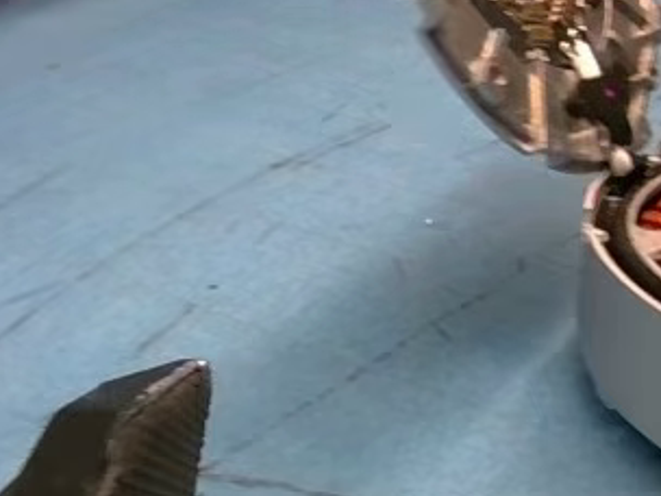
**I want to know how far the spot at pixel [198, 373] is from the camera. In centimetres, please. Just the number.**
10.3

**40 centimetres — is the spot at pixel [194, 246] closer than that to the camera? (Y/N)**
Y

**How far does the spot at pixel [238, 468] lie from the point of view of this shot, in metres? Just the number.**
0.150

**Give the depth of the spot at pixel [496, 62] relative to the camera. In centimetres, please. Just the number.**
14.0

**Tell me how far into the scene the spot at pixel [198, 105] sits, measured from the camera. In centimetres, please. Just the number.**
31.2

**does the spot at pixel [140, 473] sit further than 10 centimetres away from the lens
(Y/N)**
N

